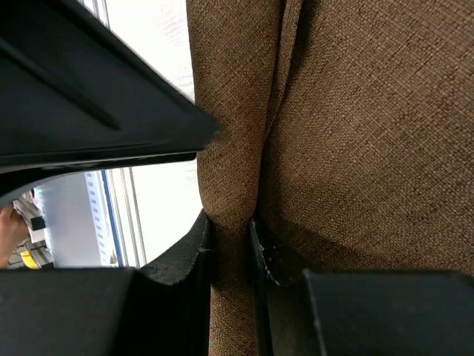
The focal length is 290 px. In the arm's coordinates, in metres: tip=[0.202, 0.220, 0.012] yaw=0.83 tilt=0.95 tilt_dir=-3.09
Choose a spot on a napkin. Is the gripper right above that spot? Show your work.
Napkin: at (231, 185)
Spot straight below the gripper: (240, 215)
Error right in the image ≈ 0.015 m (as if seen from straight overhead; perspective puts the point's pixel left of the landing spot)
Error up in the image ≈ 0.023 m
Image right, in the arm's axes = (cos(yaw), sin(yaw)) = (cos(0.83), sin(0.83)) = (0.675, 0.738)
Image up, in the arm's axes = (-sin(yaw), cos(yaw)) = (-0.738, 0.675)
Move = error right × image right + error up × image up = 0.015 × (0.675, 0.738) + 0.023 × (-0.738, 0.675) = (-0.007, 0.027) m
Target = tip + move = (0.202, 0.220) + (-0.007, 0.027) = (0.195, 0.247) m
Distance to move = √((-0.007)² + 0.027²) = 0.028 m
Lined up (within 0.02 m)? 0.028 ≥ 0.02, so no
